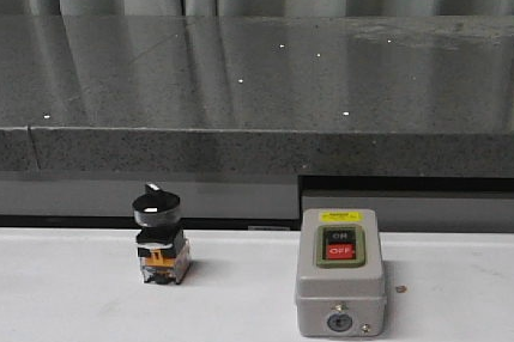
Tell me how wide the grey switch box is. Round it. 5 centimetres.
